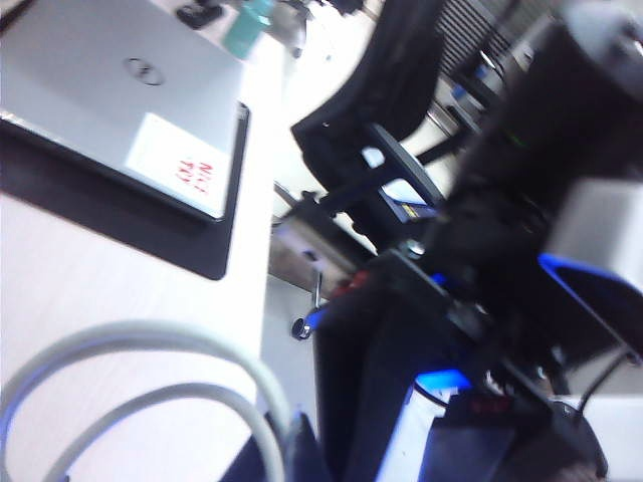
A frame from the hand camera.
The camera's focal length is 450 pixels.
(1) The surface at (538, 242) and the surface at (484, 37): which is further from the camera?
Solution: surface at (484, 37)
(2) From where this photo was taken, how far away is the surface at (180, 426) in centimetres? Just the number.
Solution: 33.1
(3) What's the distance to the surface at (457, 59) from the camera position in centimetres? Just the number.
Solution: 419.9
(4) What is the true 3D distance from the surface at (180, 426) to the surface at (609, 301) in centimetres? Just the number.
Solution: 30.4
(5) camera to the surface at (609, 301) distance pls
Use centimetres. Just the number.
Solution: 11.6
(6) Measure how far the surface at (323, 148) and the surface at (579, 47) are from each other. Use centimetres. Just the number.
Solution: 118.3
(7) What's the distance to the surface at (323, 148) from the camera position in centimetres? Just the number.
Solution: 131.9
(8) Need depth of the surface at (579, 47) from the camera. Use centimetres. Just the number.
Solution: 15.8
